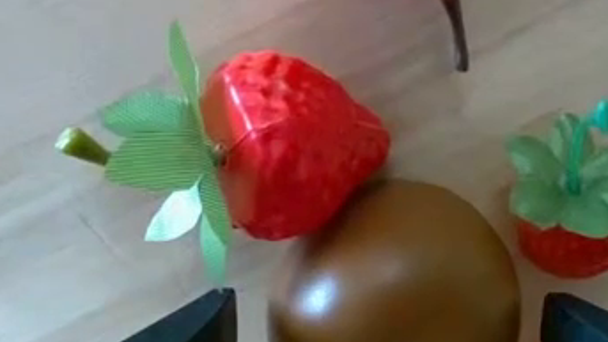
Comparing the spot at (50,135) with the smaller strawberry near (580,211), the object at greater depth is the spot at (50,135).
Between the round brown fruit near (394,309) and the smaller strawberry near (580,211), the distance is 38 mm.
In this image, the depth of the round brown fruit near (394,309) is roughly 93 mm.
